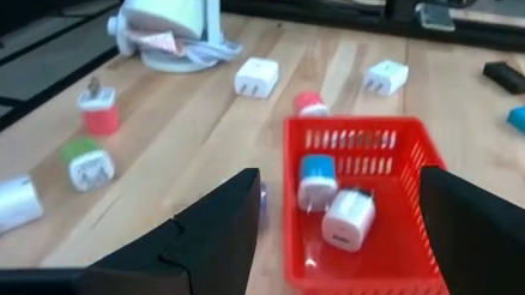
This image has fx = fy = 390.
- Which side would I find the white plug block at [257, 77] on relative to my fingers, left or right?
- left
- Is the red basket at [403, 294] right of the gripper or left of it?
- right
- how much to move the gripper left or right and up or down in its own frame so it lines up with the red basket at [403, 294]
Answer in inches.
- 2 inches right, 4 inches down
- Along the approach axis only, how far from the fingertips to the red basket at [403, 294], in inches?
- approx. 3 inches
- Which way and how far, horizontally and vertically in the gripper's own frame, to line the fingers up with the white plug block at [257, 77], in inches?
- 3 inches left, 2 inches down
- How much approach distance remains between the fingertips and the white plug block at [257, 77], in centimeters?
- approx. 33 centimeters
